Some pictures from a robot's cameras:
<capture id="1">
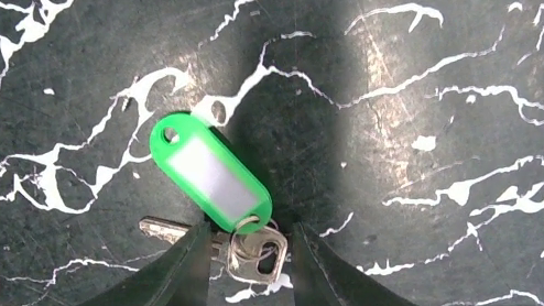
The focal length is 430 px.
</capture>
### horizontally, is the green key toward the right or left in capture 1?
Left

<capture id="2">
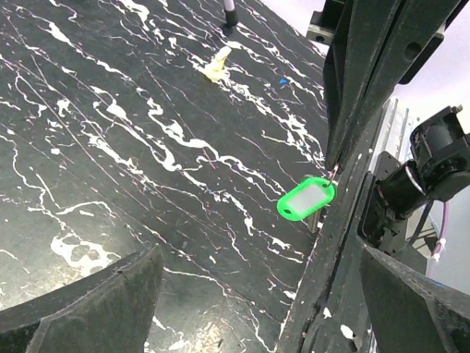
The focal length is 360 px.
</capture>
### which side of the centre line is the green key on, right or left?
Right

